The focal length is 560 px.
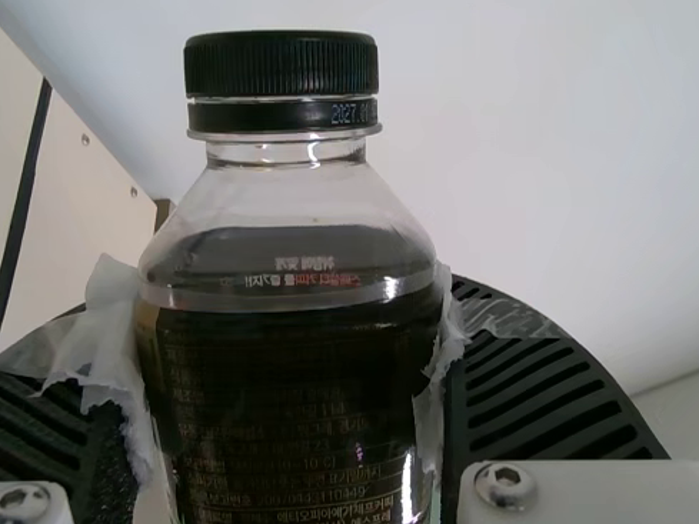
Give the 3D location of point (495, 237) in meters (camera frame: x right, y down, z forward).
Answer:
(0.220, -0.037, 0.846)

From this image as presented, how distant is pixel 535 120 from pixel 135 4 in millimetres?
448

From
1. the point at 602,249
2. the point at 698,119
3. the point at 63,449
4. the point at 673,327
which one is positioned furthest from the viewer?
the point at 673,327

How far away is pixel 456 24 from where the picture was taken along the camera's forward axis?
546mm

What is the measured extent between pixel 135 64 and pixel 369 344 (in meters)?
0.613

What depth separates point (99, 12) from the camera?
0.555 meters

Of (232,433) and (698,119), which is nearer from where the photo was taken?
(232,433)

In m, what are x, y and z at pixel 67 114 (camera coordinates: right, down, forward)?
(-0.314, -0.164, 0.615)

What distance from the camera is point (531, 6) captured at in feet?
1.731

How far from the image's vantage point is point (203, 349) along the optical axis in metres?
0.089

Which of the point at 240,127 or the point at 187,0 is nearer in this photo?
the point at 240,127

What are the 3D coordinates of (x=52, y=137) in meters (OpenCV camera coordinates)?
(-0.317, -0.132, 0.588)

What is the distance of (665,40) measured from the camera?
555mm

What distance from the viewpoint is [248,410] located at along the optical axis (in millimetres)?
91

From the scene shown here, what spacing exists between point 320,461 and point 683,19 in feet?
2.003

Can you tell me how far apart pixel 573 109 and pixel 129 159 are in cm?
55.6

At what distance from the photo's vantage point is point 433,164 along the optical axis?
71.4 centimetres

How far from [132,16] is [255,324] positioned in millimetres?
574

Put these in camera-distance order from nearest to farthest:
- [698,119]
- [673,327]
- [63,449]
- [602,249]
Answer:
[63,449]
[698,119]
[602,249]
[673,327]

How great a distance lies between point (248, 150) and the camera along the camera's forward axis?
0.098 meters

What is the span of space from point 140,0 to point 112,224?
0.279m

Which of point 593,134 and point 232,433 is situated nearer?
point 232,433

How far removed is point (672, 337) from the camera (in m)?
1.143
